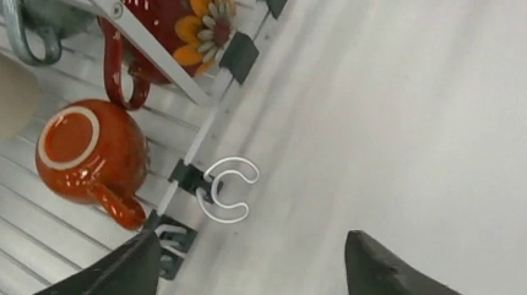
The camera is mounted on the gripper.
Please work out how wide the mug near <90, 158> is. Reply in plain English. The width across the mug near <90, 158> works out to 8.3 cm.
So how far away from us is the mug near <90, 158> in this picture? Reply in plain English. From the look of it, the mug near <90, 158> is 33.8 cm from the camera.
